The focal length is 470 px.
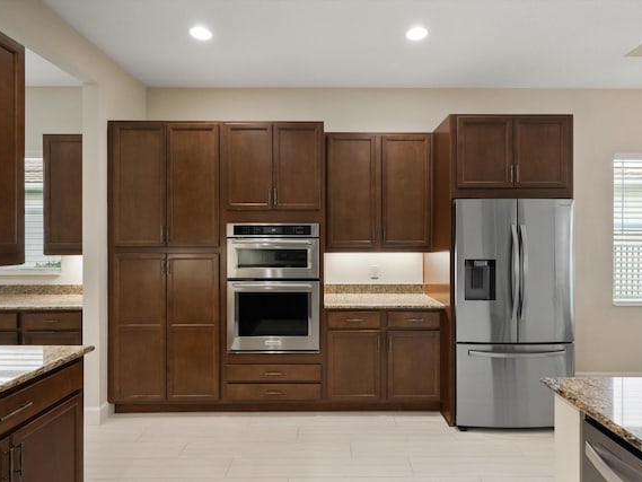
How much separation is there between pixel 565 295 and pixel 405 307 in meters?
1.19

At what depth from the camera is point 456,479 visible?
277 cm

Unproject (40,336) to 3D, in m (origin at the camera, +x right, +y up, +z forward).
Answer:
(-2.23, -0.76, 3.76)

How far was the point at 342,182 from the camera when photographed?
4.05m

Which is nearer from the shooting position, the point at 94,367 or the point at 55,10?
the point at 55,10

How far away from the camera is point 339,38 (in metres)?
3.35

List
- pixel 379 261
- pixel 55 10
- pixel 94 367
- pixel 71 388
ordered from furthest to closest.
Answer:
pixel 379 261 → pixel 94 367 → pixel 55 10 → pixel 71 388

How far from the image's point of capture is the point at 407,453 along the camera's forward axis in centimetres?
311

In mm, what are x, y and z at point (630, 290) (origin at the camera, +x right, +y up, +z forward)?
(2983, -479, 4428)

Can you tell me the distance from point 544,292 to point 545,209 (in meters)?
0.62

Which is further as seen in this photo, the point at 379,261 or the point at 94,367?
the point at 379,261

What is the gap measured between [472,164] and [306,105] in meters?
1.74

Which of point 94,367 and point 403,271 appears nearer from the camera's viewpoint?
point 94,367

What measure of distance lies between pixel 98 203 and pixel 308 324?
1895mm

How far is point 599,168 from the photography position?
440 centimetres

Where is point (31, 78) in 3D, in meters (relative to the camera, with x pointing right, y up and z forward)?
(-2.62, 1.47, 4.28)

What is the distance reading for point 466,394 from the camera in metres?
3.46

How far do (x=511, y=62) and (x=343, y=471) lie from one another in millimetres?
3351

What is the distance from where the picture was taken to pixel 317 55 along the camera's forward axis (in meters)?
3.67

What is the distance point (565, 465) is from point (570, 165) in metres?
2.63

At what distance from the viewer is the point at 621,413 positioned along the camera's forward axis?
4.14 feet

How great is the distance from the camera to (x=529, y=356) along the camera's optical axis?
3.41 m

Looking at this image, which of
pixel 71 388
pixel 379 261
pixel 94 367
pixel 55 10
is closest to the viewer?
pixel 71 388
